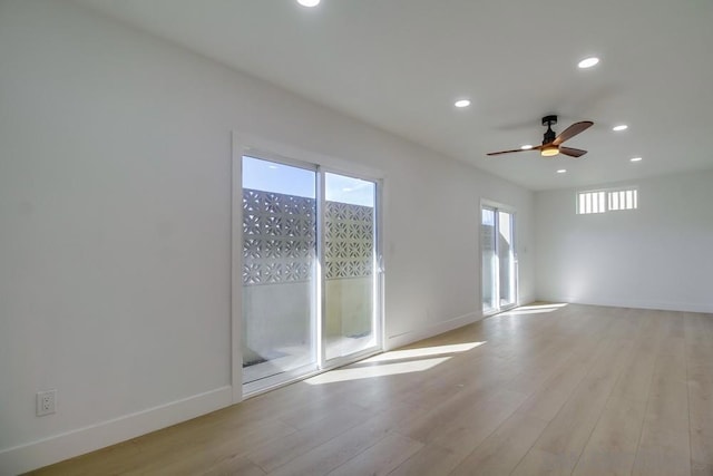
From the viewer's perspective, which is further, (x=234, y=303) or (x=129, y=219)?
(x=234, y=303)

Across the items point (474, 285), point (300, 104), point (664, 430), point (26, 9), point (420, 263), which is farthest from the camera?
point (474, 285)

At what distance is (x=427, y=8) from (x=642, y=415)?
3216 mm

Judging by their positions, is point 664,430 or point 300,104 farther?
point 300,104

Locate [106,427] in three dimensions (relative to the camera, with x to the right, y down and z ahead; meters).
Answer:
(-1.56, 1.18, 2.18)

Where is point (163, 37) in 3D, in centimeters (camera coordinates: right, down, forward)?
(-135, -140, 245)

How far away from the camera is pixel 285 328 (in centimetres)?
331

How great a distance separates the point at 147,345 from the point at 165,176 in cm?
116

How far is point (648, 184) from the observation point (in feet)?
23.4

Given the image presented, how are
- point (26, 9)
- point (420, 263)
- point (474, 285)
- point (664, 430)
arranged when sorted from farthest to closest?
point (474, 285)
point (420, 263)
point (664, 430)
point (26, 9)

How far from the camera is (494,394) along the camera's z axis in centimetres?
300

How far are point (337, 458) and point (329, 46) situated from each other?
107 inches

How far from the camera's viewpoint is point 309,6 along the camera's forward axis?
2115 mm

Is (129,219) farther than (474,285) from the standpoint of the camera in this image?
No

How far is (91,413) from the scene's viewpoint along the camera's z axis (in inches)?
84.1

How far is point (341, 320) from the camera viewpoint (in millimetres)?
3854

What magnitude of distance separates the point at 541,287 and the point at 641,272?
1938 mm

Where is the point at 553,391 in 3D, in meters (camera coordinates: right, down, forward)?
(1.70, 1.33, 3.04)

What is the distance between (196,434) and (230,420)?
0.24m

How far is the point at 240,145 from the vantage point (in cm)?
288

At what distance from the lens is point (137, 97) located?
236 centimetres

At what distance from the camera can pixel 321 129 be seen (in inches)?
140

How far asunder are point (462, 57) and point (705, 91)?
2454 millimetres
